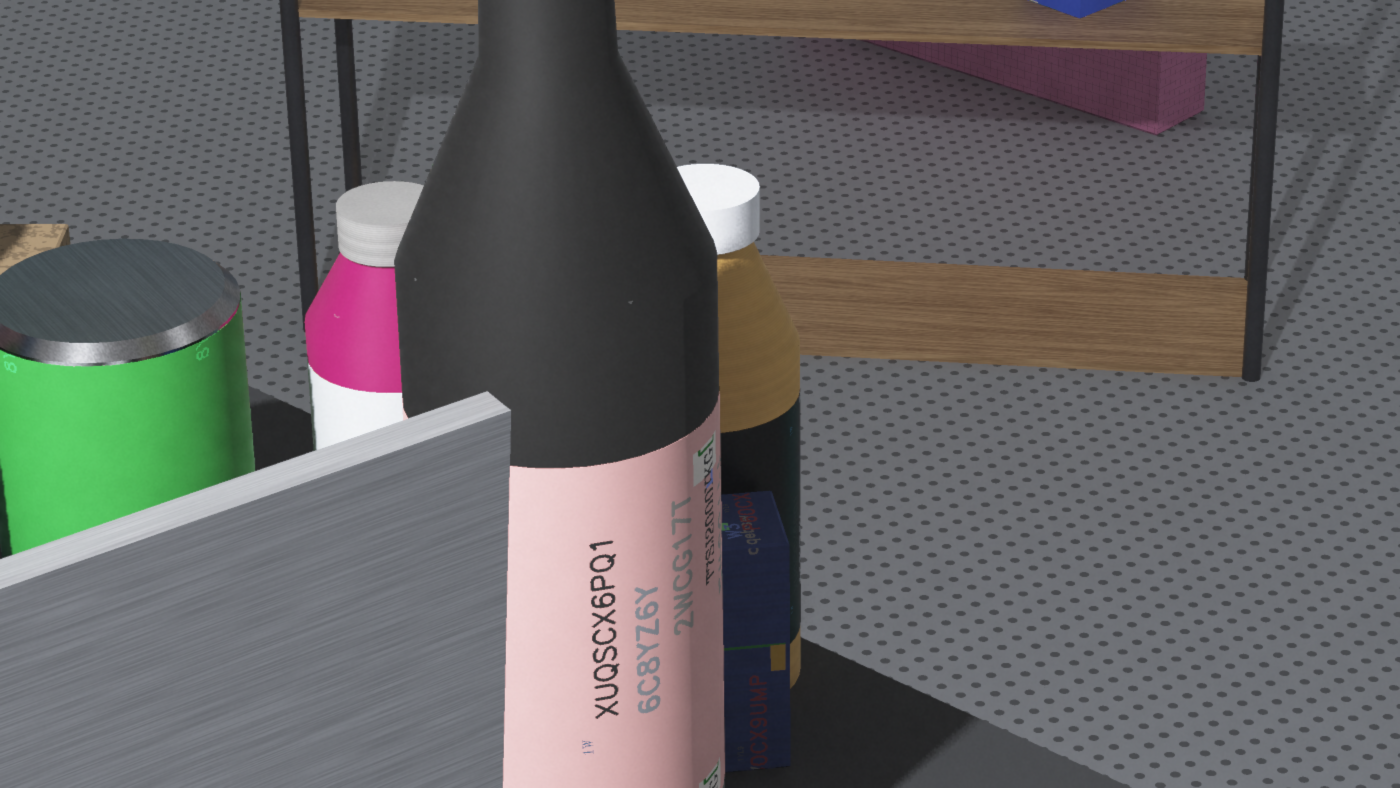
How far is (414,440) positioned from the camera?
2.330 feet

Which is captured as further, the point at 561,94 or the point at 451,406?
the point at 561,94

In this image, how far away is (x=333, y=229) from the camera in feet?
10.98

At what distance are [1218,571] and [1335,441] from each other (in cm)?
23.5

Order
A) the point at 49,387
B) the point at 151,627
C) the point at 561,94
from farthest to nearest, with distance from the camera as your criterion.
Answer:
the point at 49,387
the point at 561,94
the point at 151,627

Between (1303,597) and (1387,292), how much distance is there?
1.745 feet

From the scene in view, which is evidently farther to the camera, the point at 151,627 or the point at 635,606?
the point at 635,606

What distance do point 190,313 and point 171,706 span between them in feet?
1.05

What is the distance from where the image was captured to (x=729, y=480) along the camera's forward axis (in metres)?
0.99

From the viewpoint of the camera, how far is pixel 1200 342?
3.11 metres

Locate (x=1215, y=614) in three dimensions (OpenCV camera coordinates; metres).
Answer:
(0.383, 0.164, 2.731)

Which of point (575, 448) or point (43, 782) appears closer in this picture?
point (43, 782)

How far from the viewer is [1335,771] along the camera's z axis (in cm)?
254.5

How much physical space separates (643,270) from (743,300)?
14.7 cm

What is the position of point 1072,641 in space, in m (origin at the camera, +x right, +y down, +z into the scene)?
(0.274, 0.182, 2.700)

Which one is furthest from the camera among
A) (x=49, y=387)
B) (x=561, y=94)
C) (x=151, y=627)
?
(x=49, y=387)

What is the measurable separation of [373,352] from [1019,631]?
170.9cm

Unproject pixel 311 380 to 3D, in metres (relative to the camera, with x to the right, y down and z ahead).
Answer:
(-0.113, -0.004, 1.070)

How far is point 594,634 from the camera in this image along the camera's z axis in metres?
0.87

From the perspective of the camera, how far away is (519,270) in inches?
32.69

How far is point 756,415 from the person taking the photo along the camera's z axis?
0.99 m

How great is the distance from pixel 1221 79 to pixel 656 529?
2830 mm

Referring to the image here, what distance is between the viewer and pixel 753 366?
3.226ft
